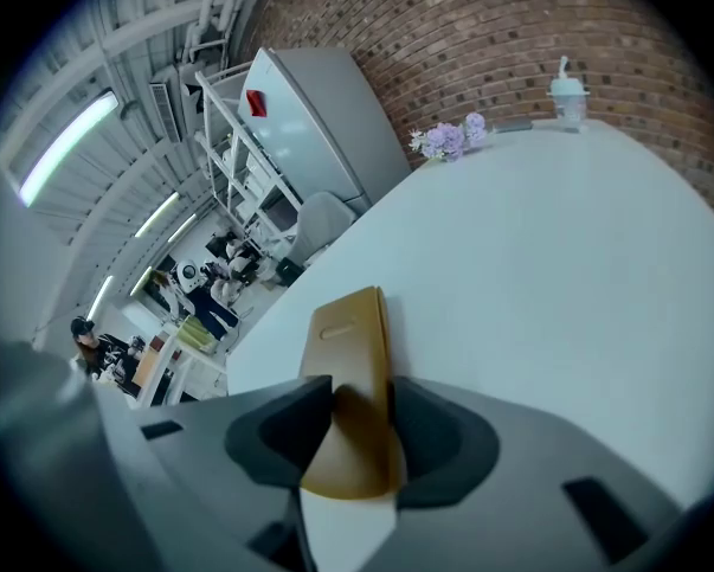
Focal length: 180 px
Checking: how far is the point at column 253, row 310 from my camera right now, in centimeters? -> Approximately 257.5 centimeters.
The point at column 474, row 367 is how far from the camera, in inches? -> It's roughly 3.7 inches from the lens.
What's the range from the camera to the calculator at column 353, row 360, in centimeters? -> Its depth is about 11.4 centimeters.
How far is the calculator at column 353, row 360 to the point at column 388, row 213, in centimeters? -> 28.1 centimeters or so.
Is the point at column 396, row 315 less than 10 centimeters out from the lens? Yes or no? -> no
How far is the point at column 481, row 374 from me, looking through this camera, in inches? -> I'd estimate 3.5 inches.
